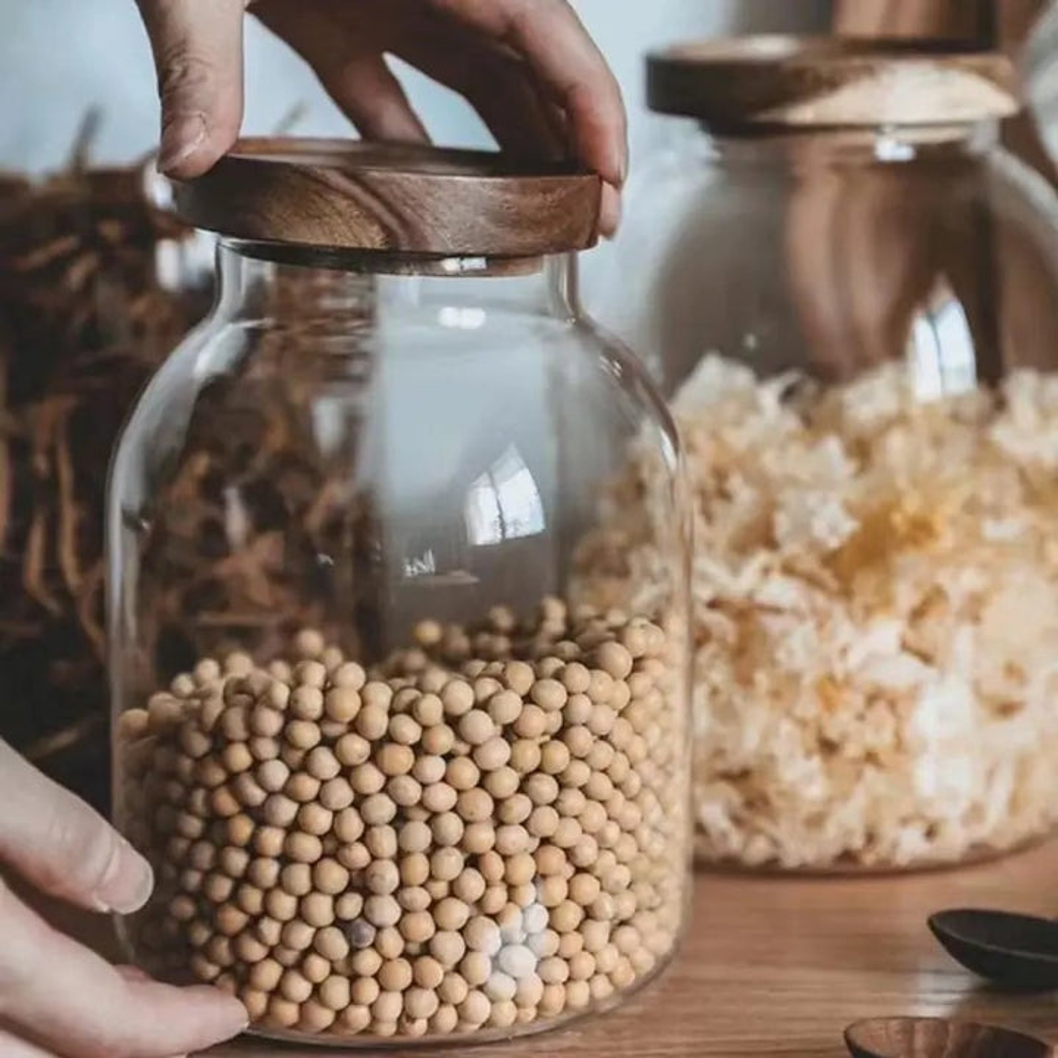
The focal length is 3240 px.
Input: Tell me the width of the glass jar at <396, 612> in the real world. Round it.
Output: 0.11 m, roughly.
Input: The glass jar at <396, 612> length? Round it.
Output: My estimate is 0.18 m.
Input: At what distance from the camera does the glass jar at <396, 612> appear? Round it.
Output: I'd say 0.70 m.
